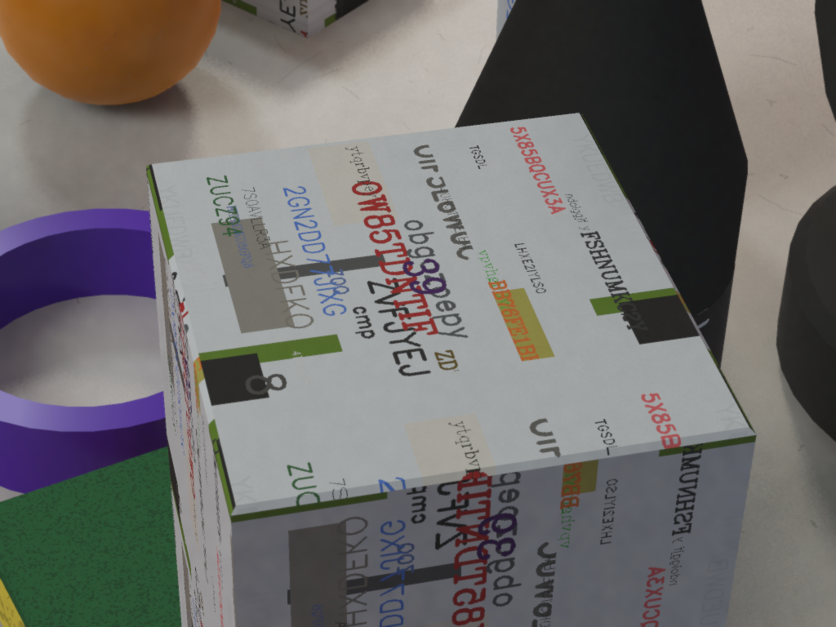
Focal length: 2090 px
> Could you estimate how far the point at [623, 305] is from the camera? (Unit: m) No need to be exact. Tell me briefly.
Around 0.28 m.
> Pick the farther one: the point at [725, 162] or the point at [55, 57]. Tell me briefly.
I think the point at [55, 57].
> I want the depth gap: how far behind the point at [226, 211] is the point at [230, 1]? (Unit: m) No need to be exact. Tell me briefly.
Roughly 0.42 m farther from the camera.
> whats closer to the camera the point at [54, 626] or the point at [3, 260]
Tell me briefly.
The point at [54, 626] is closer to the camera.
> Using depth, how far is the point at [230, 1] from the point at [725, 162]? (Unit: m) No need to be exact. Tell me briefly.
They're about 0.35 m apart.
